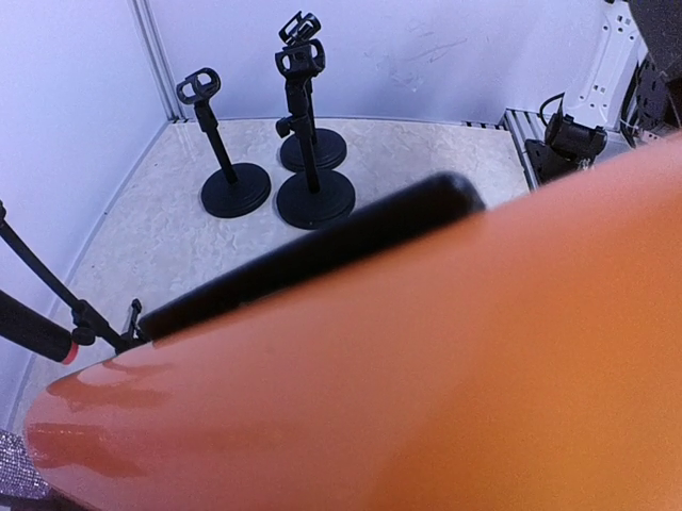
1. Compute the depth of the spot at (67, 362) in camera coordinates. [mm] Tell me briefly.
That's 273 mm.
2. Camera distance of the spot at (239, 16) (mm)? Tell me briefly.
Depth: 600 mm.
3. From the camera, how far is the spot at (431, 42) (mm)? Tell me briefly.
Somewhere near 609 mm.
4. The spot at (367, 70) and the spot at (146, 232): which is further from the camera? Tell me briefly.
The spot at (367, 70) is the more distant one.
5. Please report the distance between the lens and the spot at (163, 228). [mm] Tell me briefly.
The depth is 537 mm.
